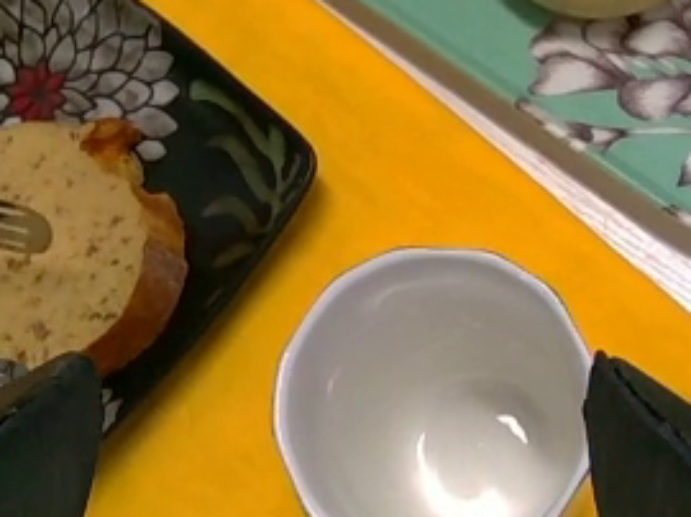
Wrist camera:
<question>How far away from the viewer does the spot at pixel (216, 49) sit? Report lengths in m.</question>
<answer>0.426</answer>
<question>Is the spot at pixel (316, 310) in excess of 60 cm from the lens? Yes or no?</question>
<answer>no</answer>
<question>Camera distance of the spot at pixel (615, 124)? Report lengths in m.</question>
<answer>0.377</answer>
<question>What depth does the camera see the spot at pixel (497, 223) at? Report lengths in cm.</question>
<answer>37.0</answer>
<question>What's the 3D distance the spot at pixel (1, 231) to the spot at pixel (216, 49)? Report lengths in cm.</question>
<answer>11.7</answer>
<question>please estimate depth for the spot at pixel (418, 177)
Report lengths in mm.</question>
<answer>385</answer>
